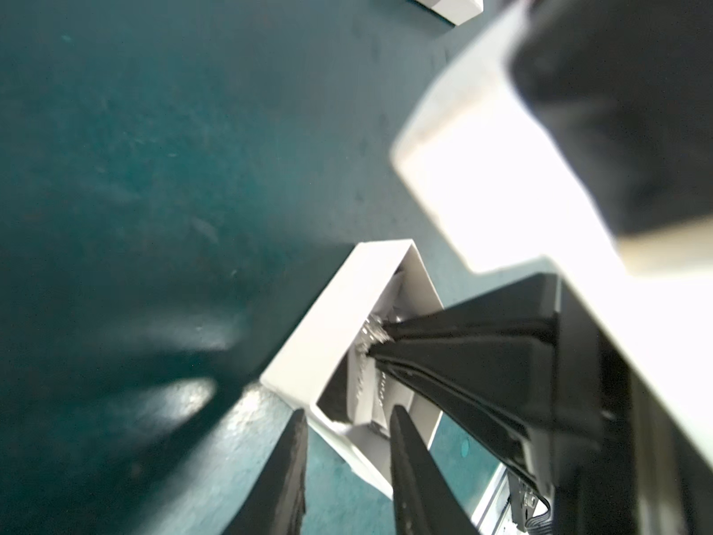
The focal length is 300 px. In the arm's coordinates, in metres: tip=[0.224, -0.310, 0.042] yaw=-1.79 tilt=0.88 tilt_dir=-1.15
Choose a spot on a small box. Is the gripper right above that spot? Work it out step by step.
Small box: pixel (381, 273)
Where the gripper would land: (335, 419)
Offset right in the image ≈ 0.028 m
Offset up in the image ≈ 0.045 m
Image right, in the arm's axes = (cos(yaw), sin(yaw)) = (cos(-1.79), sin(-1.79)) = (-0.217, -0.976)
Image up, in the arm's axes = (-sin(yaw), cos(yaw)) = (0.976, -0.217)
Move = offset right × image right + offset up × image up = 0.028 × (-0.217, -0.976) + 0.045 × (0.976, -0.217) = (0.038, -0.037) m
Target = tip + move = (0.224, -0.310) + (0.038, -0.037) = (0.262, -0.347) m
Length of the move = √(0.038² + (-0.037)²) = 0.053 m
Lined up (within 0.02 m)? 0.053 ≥ 0.02, so no
